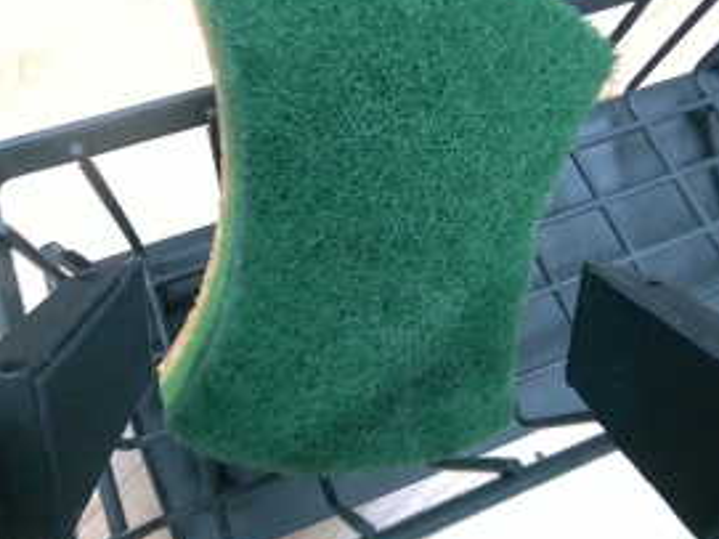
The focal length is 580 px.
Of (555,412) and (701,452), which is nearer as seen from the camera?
(701,452)

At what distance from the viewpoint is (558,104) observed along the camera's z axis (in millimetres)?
110

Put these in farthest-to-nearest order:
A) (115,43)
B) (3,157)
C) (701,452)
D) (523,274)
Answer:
(115,43)
(523,274)
(3,157)
(701,452)

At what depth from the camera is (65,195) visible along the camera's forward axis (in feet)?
0.678

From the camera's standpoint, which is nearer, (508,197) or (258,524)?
(508,197)

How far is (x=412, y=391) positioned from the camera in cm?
11.8

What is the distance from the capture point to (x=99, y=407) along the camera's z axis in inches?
2.91

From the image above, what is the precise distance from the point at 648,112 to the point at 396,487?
152 millimetres

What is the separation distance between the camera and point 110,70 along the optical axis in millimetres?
226

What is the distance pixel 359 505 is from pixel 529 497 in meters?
0.057

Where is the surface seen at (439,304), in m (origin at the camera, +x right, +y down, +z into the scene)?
(0.015, 0.007, 0.114)

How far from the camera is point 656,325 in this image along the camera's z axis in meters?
0.080

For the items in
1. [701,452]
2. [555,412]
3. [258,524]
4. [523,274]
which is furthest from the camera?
[555,412]

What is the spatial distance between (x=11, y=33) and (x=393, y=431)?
0.227 m

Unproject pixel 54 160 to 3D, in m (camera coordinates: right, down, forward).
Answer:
(-0.059, -0.021, 0.105)

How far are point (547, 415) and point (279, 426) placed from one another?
4.41 inches

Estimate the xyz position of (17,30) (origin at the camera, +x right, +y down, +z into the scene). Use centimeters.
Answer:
(-14.3, -10.0, 22.6)

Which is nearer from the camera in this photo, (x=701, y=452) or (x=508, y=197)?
(x=701, y=452)

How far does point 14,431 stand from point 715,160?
8.32 inches

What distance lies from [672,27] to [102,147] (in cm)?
26.5

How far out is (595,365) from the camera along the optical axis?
9.4 cm

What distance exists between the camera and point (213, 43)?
93mm

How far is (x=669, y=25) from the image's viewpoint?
27.1 centimetres
